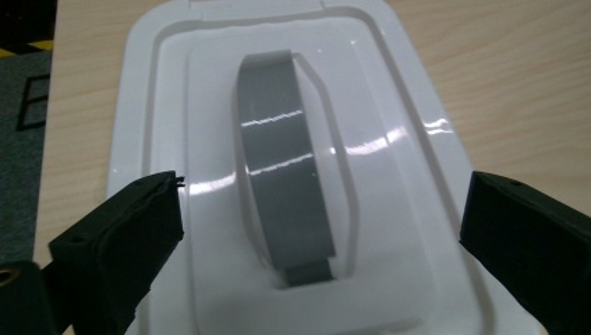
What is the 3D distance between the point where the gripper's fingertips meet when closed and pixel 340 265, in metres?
0.039

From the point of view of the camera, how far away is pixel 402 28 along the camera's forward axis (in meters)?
0.195

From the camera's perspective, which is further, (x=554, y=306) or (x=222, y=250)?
(x=222, y=250)

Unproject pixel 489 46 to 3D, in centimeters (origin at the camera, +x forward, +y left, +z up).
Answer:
(20.2, -13.1, 8.1)

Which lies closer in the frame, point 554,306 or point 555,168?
point 554,306

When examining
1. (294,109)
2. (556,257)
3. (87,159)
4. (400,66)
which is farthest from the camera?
(400,66)

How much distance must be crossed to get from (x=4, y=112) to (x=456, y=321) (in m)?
1.331

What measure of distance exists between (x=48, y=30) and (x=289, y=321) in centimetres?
148.3

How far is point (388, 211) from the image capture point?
14.2cm

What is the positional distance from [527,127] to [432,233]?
0.095 meters

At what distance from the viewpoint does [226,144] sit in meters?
0.156

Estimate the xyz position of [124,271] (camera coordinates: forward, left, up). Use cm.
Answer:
(6.4, 3.6, -2.2)

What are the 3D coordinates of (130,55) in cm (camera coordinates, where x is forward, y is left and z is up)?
(17.7, 9.8, 6.6)

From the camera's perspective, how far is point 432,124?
0.534 ft

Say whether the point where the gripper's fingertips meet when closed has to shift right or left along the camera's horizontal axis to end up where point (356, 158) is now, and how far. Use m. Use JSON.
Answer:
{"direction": "right", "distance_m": 0.021}

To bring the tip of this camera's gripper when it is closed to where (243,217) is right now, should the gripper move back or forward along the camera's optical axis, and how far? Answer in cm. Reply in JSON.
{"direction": "forward", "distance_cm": 2.9}

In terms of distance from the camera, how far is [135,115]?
15.8 centimetres

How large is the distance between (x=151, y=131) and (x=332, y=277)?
116 millimetres

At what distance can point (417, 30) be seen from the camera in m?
0.208

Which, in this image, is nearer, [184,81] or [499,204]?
[499,204]

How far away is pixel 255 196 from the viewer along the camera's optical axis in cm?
11.1

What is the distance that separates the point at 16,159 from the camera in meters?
0.891

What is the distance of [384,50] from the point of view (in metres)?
0.189

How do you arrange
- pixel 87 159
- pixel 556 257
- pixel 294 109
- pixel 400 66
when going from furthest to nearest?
pixel 400 66 > pixel 87 159 > pixel 294 109 > pixel 556 257

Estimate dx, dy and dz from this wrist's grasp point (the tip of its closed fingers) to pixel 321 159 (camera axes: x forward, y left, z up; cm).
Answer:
(4.0, -0.3, 1.1)

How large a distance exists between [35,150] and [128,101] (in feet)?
3.339

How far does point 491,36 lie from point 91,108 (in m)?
0.259
